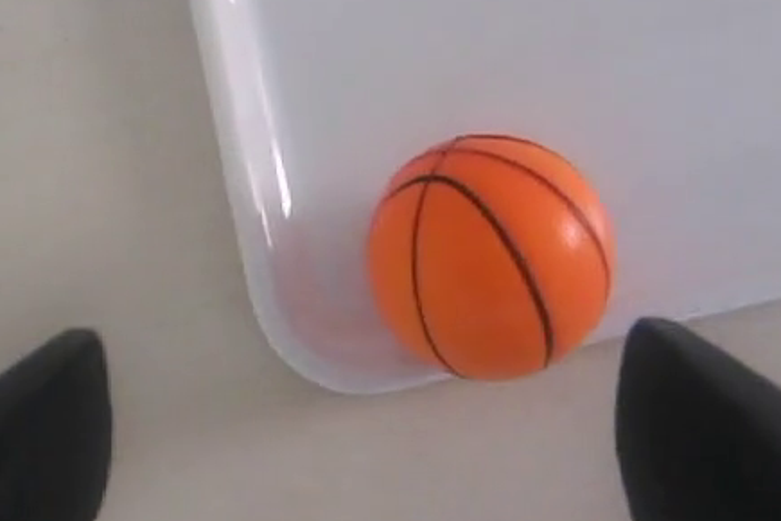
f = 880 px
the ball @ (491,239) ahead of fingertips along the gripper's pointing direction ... 0.072 m
